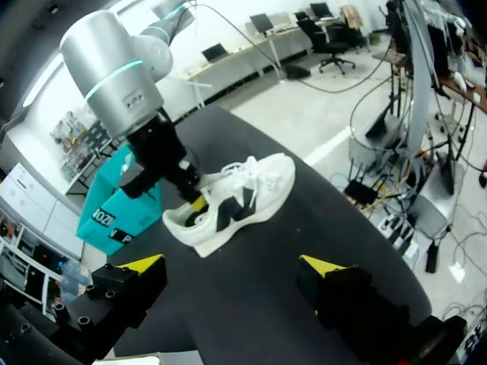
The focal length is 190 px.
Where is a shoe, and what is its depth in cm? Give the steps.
Pixel: (244, 195)
Opposite edges: (173, 235), (294, 163)
Span in the image = sqrt((294 - 173)^2 + (235 - 163)^2) = 141 px
True span: about 27.9 cm
Distance from the camera = focal length * true span / span in the image = 190 * 27.9 / 141 = 37.6 cm
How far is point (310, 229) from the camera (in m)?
0.318
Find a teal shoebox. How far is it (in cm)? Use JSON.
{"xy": [113, 218], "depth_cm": 45.6}
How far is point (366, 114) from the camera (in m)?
1.413
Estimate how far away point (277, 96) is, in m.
2.329
